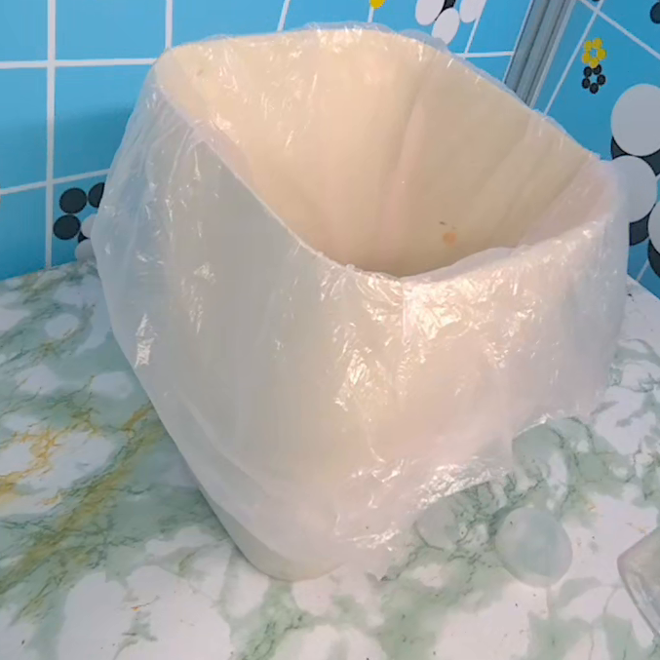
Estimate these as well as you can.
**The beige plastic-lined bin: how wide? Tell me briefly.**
Approximately 27 cm.

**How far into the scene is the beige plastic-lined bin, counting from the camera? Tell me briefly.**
Around 25 cm.

